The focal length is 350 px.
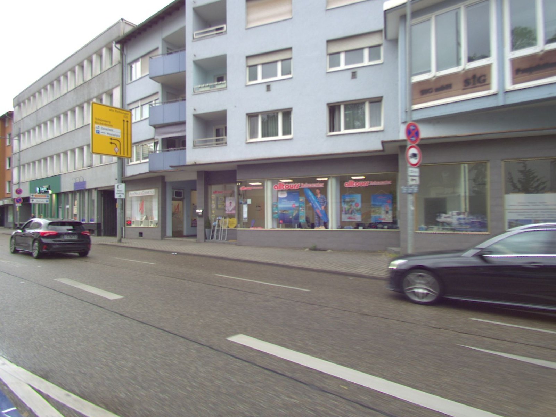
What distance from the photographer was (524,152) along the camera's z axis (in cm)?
1161

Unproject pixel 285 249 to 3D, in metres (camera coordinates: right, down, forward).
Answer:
(0.32, 1.74, 15.13)

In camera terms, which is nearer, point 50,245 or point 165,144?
point 50,245

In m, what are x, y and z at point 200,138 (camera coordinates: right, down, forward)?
(-4.20, -3.67, 18.43)

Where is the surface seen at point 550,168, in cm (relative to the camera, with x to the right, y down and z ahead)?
(1294, -186, 1737)

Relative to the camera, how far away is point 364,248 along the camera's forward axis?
14852 mm

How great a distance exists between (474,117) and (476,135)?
76 centimetres

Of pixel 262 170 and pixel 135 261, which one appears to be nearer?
pixel 135 261

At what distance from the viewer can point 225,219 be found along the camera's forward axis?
61.2ft

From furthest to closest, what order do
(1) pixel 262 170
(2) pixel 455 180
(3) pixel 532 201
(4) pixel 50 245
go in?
(1) pixel 262 170 > (2) pixel 455 180 > (3) pixel 532 201 > (4) pixel 50 245

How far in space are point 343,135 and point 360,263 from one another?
613 centimetres

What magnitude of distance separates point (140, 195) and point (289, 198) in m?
11.1

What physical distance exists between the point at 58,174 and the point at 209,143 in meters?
20.8

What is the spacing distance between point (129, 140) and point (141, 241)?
20.0 ft

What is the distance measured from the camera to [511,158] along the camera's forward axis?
39.2 ft

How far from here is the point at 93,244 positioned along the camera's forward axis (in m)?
11.7

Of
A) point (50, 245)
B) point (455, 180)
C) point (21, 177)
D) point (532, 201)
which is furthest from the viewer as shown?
point (21, 177)

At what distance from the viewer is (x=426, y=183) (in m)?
14.5

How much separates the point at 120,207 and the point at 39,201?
27.4ft

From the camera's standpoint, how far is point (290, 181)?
64.7ft

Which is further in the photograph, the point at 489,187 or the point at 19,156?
the point at 19,156

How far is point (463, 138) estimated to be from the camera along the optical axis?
12.2 metres

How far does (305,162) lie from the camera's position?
15.8 meters
